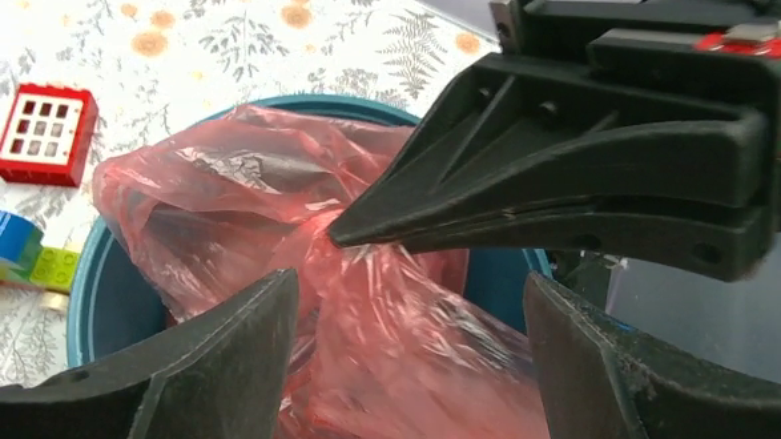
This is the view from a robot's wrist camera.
**Question:** Laying a cloth over one half of the frame, right or left, which half leaves the blue toy brick located at x=21, y=262 uncovered?
**Answer:** right

**Question:** With x increasing rightward, is the step dx from the image centre to the blue toy brick located at x=21, y=262 positive?
**Answer:** no

